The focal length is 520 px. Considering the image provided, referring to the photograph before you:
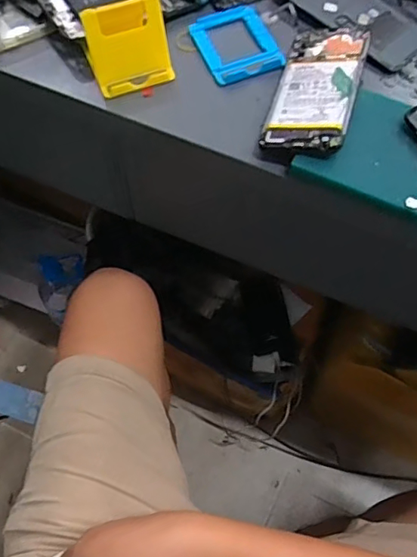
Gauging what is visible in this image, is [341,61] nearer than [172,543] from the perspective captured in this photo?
No

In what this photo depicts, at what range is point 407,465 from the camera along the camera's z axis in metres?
0.99

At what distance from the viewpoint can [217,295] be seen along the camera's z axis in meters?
0.99

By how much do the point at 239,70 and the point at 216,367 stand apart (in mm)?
518

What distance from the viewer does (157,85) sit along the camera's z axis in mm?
532

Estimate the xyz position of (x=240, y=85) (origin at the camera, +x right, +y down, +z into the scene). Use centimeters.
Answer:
(3.1, -17.6, 53.5)

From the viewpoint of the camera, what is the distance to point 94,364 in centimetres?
58.3

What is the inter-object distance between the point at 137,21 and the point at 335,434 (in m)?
0.85

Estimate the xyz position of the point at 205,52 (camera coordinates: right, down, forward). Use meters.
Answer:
(-0.002, -0.211, 0.550)

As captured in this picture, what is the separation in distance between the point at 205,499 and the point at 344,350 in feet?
1.42

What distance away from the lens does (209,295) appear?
99.0 centimetres

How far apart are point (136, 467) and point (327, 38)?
47.5cm

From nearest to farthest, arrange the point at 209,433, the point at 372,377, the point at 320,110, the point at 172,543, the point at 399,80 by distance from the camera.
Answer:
the point at 172,543, the point at 320,110, the point at 399,80, the point at 372,377, the point at 209,433

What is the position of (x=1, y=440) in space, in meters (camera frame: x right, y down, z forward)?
(-0.444, 0.350, 1.077)

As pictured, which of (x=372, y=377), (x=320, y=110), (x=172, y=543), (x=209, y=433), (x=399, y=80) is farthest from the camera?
(x=209, y=433)

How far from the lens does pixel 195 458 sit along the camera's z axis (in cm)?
104.6

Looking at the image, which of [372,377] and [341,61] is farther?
[372,377]

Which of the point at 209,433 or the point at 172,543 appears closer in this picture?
the point at 172,543

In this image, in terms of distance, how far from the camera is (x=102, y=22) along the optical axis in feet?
1.65

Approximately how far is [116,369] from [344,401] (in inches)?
21.03

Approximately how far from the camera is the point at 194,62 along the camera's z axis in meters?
0.55

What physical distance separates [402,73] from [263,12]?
0.498 ft

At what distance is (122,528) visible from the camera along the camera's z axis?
404mm
